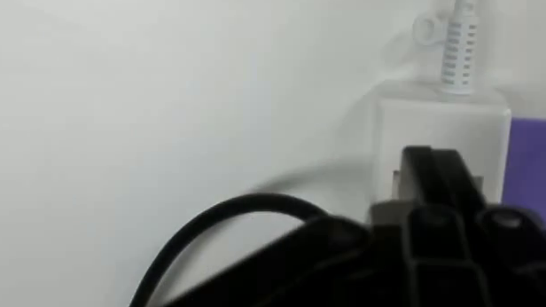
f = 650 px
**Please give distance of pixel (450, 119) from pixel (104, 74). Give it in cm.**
Around 14.8 centimetres, point to point.

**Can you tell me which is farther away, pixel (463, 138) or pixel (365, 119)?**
It would be pixel (365, 119).

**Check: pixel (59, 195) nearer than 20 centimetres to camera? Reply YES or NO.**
NO

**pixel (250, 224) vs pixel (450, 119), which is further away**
Pixel (250, 224) is further.

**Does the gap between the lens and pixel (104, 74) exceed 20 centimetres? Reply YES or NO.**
YES

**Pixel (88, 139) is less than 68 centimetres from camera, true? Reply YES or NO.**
YES

